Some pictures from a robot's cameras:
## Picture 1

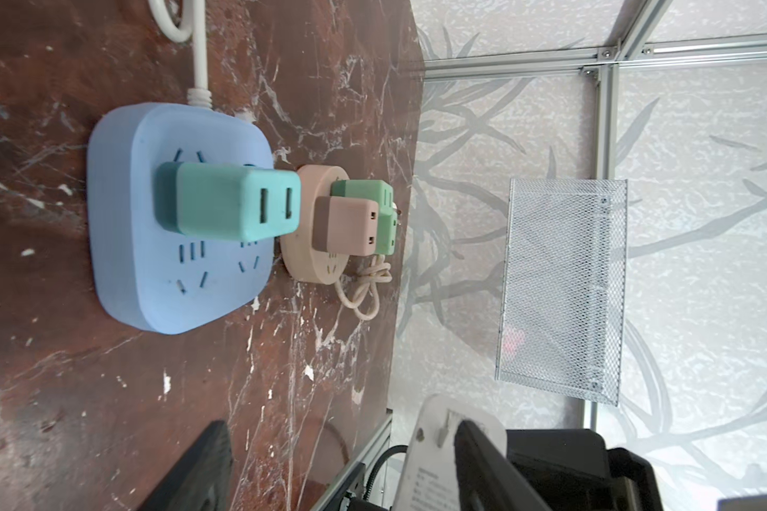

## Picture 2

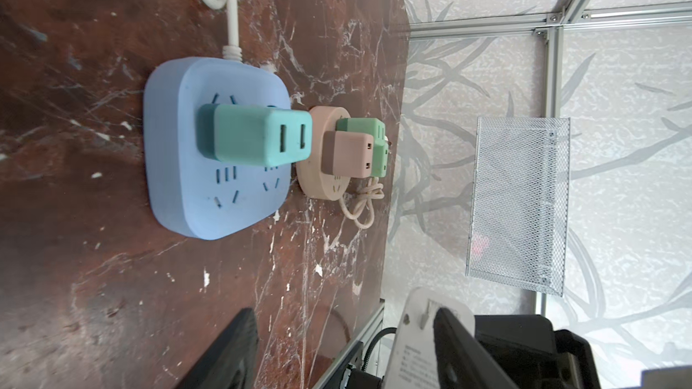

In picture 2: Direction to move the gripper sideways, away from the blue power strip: right.
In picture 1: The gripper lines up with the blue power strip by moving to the left.
